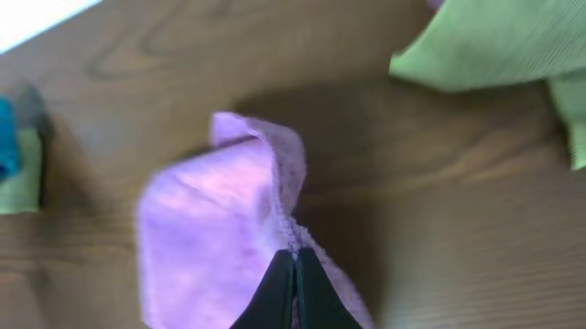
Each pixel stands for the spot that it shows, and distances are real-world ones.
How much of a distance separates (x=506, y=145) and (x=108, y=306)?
42.3 cm

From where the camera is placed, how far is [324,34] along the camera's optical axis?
0.29 metres

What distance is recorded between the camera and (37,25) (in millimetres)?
441

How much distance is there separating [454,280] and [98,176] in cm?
39.3

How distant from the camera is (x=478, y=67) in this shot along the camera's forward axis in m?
0.21

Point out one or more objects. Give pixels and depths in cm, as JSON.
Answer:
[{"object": "cloth", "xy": [220, 228], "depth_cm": 28.2}]

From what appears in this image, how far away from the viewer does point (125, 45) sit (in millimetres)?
379

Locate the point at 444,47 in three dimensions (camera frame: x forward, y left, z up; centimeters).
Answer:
(22.5, -11.7, 8.8)

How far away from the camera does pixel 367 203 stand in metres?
0.26

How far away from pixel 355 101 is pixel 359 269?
0.481ft

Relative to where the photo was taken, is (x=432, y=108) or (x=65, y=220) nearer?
(x=432, y=108)

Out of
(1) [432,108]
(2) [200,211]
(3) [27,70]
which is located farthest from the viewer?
(3) [27,70]

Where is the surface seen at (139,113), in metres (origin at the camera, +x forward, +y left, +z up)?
(0.354, 0.180, 0.059)

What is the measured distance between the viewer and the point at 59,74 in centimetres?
41.4

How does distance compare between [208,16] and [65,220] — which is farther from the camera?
[65,220]

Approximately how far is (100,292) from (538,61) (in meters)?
0.46

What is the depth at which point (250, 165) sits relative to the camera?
269mm

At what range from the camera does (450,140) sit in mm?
240
